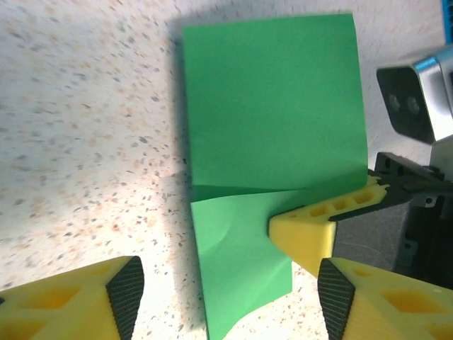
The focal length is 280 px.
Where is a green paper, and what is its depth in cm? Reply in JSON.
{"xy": [274, 86], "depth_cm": 15.8}
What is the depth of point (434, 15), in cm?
45.4
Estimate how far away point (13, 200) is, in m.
0.13
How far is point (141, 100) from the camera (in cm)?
16.2
